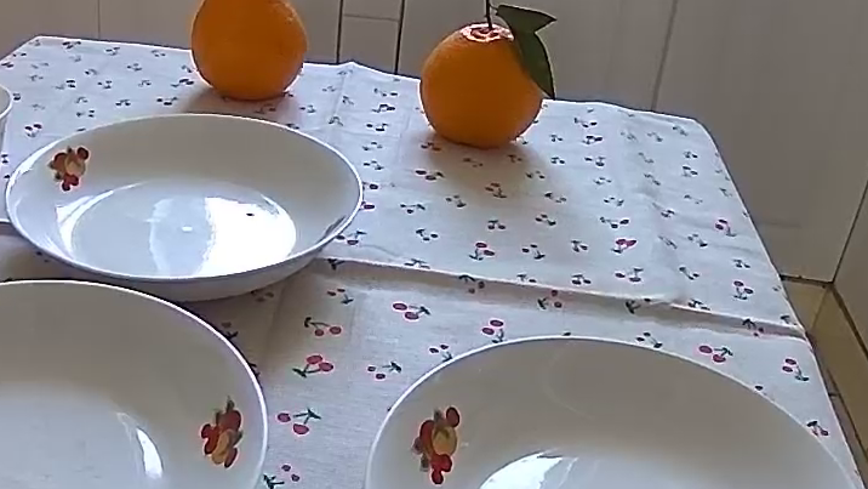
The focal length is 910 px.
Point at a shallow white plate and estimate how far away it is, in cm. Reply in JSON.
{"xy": [187, 208], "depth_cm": 48.7}
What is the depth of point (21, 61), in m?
0.663
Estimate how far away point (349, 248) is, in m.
0.475
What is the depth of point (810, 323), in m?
1.461
